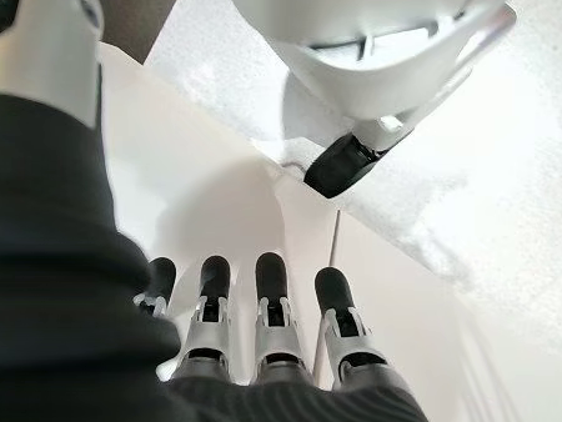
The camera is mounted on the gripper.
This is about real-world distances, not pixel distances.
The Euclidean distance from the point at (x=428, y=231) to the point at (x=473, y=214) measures six centimetres.
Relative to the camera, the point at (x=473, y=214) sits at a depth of sixty-one centimetres.
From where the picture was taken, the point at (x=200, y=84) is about sixty centimetres away.
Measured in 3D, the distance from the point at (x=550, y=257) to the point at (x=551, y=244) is two centimetres.
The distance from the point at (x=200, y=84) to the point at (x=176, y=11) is twelve centimetres.
